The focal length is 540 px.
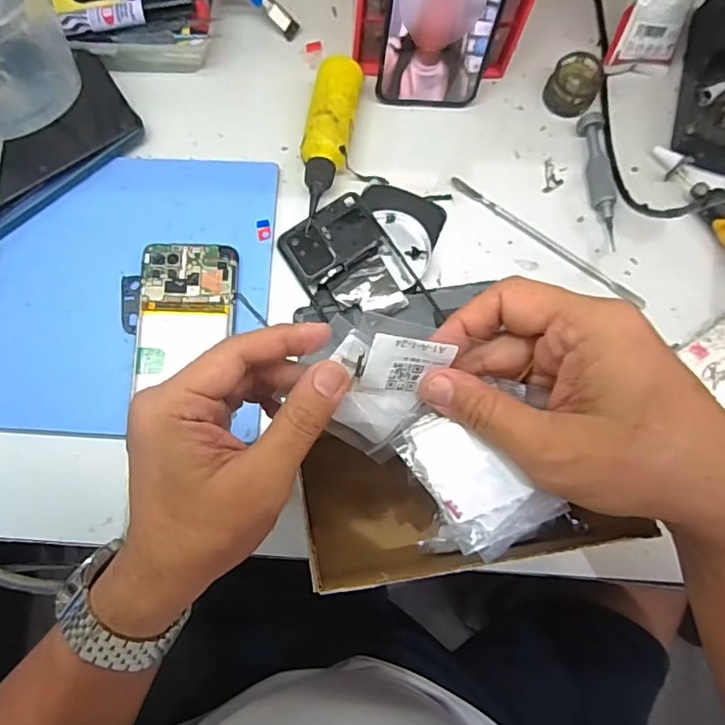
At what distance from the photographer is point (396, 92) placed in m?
0.459

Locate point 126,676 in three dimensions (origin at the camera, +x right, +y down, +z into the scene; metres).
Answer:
(-0.132, 0.175, 0.268)

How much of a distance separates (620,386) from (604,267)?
9.77 inches

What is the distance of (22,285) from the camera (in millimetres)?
382

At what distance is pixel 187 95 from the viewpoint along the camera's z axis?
0.452 m

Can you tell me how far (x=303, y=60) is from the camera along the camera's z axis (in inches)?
18.75

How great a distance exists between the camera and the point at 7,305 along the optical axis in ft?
1.238

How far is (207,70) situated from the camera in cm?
46.1

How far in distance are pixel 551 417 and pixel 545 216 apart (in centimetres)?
25.9

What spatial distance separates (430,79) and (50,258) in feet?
1.045

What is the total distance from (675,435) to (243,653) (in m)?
0.387

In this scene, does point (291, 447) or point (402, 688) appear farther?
point (402, 688)

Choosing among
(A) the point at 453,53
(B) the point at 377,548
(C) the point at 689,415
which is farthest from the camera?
(A) the point at 453,53

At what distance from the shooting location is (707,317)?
0.434 m

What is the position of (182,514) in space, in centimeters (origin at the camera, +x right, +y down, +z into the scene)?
(-7.7, 6.5, 21.5)

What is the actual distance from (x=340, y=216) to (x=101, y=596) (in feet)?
1.002

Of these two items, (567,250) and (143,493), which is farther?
(567,250)

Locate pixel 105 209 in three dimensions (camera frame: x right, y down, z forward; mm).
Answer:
(-197, -114, 403)

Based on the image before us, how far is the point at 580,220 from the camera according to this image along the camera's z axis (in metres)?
0.449

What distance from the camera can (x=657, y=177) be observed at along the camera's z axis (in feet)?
1.526

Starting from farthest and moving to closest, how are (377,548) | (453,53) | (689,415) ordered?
1. (453,53)
2. (377,548)
3. (689,415)

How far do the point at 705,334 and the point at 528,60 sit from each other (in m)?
0.260
